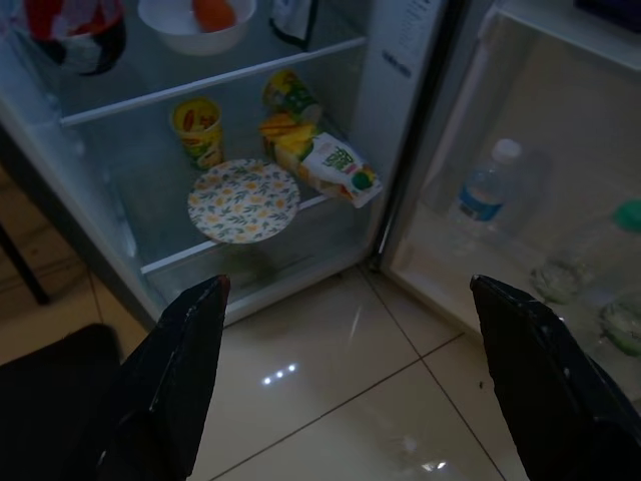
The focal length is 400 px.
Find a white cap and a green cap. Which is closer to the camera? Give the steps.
White cap: pixel (508, 150), depth ≈ 39.3 cm
Green cap: pixel (628, 212), depth ≈ 34.4 cm
Compare the depths: 34.4 < 39.3
Closer: green cap
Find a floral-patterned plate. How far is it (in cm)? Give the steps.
Position in the image: (243, 200)
Edge pixels: (188, 201), (298, 201)
Span in the image = 298 − 188 = 110 px
Physical span ≈ 14.9 cm
Distance = focal length × physical span ÷ span in the image = 400 × 14.9 ÷ 110 = 54.2 cm
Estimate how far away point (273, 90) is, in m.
0.595
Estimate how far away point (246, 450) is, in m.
0.630
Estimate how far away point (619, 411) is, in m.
0.063
